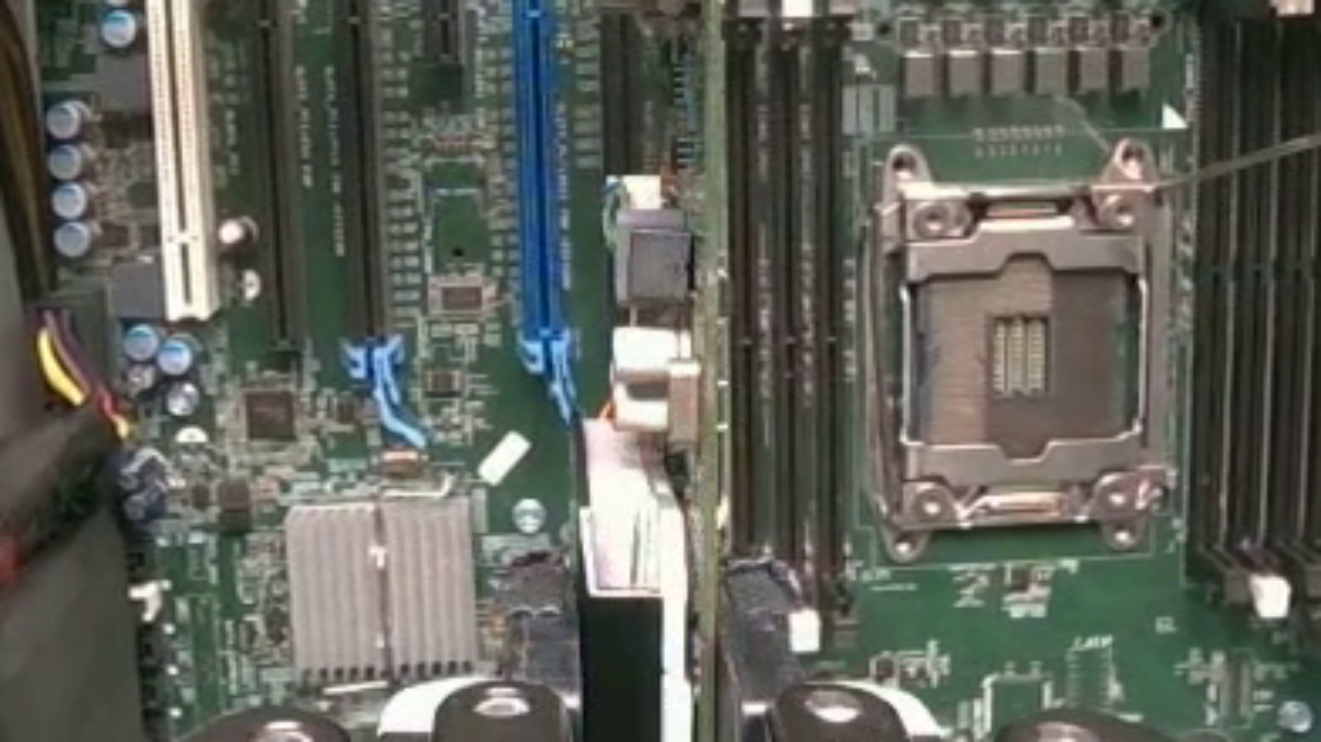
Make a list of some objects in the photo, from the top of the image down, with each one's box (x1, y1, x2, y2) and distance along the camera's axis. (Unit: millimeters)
1. black memory slot: [600, 10, 644, 175]; 310 mm
2. black memory slot: [725, 20, 772, 553]; 302 mm
3. black memory slot: [812, 20, 849, 614]; 316 mm
4. black memory slot: [1186, 24, 1233, 577]; 327 mm
5. black memory slot: [1223, 24, 1274, 570]; 316 mm
6. black memory slot: [1243, 24, 1291, 560]; 318 mm
7. black memory slot: [1213, 24, 1260, 567]; 320 mm
8. black memory slot: [765, 30, 819, 567]; 323 mm

